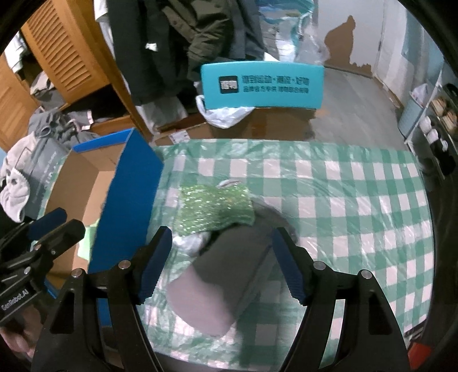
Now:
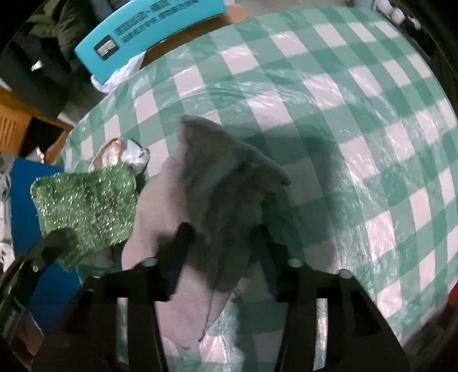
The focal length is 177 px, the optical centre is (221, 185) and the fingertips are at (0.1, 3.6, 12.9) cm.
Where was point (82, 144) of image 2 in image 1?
[200, 160]
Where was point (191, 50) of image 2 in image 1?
[310, 149]
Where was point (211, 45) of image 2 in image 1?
[321, 152]
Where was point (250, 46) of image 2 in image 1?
[340, 164]
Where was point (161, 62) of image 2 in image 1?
[290, 145]
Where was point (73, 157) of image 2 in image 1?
[187, 164]
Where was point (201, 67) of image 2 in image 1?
[312, 165]
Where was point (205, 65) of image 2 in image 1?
[314, 164]
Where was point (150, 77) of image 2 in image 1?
[279, 150]
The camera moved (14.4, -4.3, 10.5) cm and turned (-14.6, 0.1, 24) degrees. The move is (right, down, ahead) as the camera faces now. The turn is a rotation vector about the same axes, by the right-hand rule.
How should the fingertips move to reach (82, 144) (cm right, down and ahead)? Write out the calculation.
Match in image 1: (200, 160)
Lens distortion: too large to triangulate
Depth ≈ 20.6 cm
Right of the camera ≈ -21.7 cm
Down from the camera ≈ -6.4 cm
Offset = (right, down, depth) - fingertips = (-21.7, -6.4, 20.6) - (0.1, 3.6, 12.9) = (-21.8, -10.0, 7.7) cm
Between the fingers? no
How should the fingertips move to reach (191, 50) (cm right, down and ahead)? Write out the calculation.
Match in image 1: (310, 149)
Lens distortion: too large to triangulate
Depth ≈ 15.8 cm
Right of the camera ≈ -3.5 cm
Down from the camera ≈ -15.6 cm
Offset = (right, down, depth) - fingertips = (-3.5, -15.6, 15.8) - (0.1, 3.6, 12.9) = (-3.6, -19.2, 2.9) cm
Between the fingers? no
